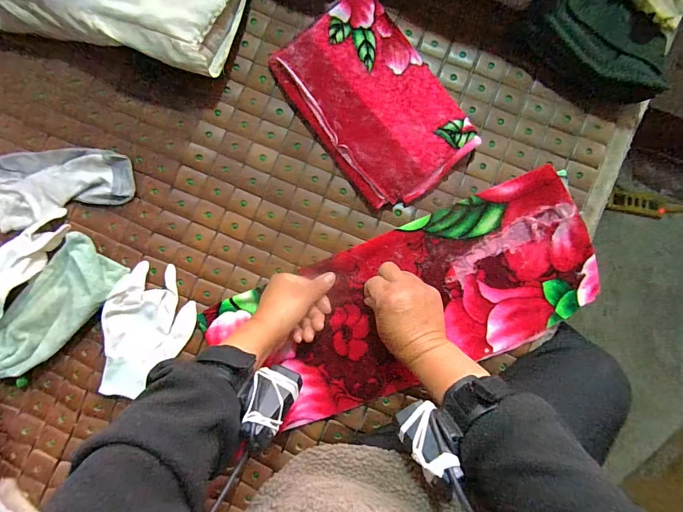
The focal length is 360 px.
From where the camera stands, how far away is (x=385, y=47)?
432mm

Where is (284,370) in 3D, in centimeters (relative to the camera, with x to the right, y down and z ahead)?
(-5.5, 11.0, 35.4)

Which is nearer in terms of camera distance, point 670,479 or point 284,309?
point 284,309

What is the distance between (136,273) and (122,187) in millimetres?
116

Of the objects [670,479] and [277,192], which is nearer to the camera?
[277,192]

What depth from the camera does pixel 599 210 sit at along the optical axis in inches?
17.51

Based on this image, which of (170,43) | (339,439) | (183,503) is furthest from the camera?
(339,439)

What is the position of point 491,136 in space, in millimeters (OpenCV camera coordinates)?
(188, -150, 449)

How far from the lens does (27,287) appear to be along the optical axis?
1.541 feet

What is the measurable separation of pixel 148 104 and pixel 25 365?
36.3cm

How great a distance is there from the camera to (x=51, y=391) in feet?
1.572

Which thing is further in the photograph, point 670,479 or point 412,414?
point 670,479

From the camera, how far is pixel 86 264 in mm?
451

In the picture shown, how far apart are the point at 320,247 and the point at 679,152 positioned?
118.2 centimetres

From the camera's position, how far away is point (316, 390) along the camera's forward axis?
1.479 ft

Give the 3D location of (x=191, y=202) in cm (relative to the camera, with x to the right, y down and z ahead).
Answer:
(-19.3, -7.0, 47.0)

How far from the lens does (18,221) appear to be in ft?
1.592

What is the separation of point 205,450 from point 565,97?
21.12 inches

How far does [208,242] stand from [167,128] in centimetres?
15.8

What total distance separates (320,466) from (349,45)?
474mm

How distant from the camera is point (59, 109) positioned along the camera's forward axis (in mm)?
483

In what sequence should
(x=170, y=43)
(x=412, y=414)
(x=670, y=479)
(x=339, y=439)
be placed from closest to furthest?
(x=412, y=414)
(x=170, y=43)
(x=339, y=439)
(x=670, y=479)

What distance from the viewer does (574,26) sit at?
0.403 metres
